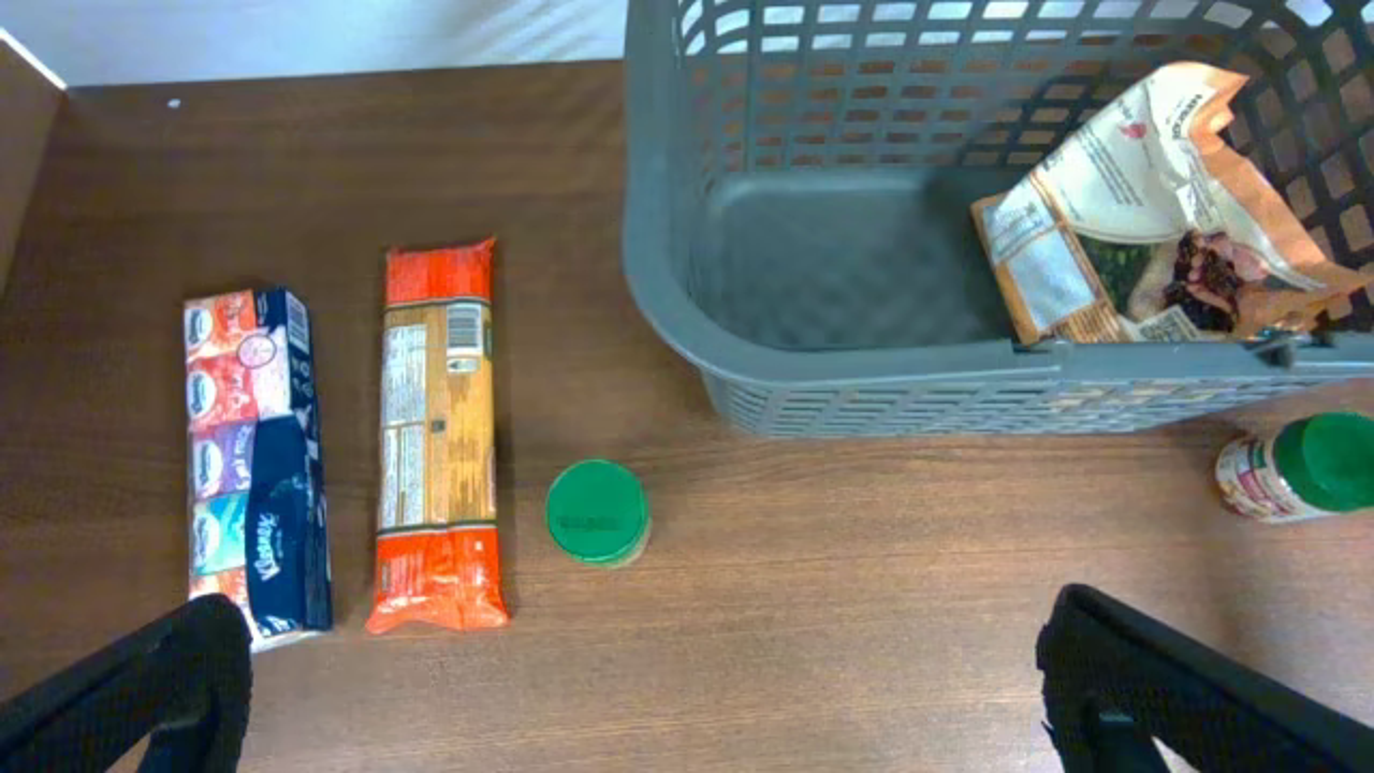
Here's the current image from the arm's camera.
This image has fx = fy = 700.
If the tissue pack were stacked directly on top of the jar, which way would the tissue pack have to shift sideways in the image: right or left?
Right.
If a detector's box slid from the jar onto the tissue pack by mistake, did it slide right or left?
Left.
If air were blown at the snack bag at (x=1138, y=205) from the outside inward toward the photo's middle, which way would the snack bag at (x=1138, y=205) be pushed, left or right?
Left.
